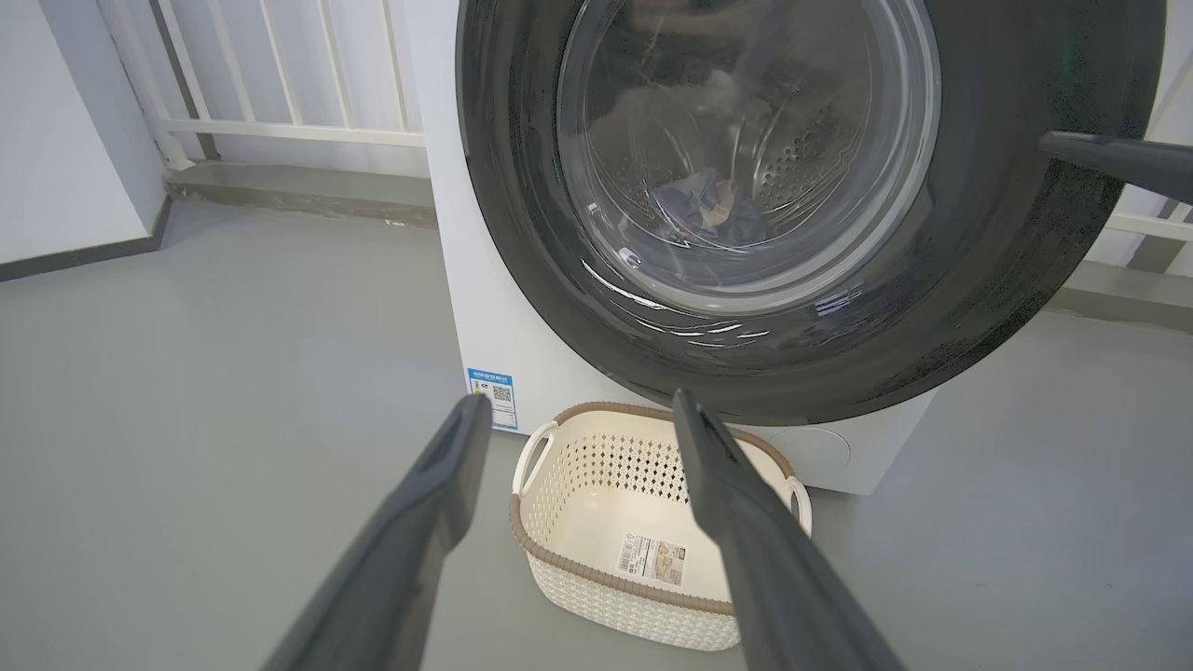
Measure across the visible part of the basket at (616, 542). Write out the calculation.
Physical span: about 24.4 cm
Edge pixels: (569, 409), (651, 639)
Apparent span = sqrt((651 - 569)^2 + (639 - 409)^2) = 244 px
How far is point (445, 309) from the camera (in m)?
0.964
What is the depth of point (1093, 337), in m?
0.950
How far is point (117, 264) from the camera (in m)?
1.116
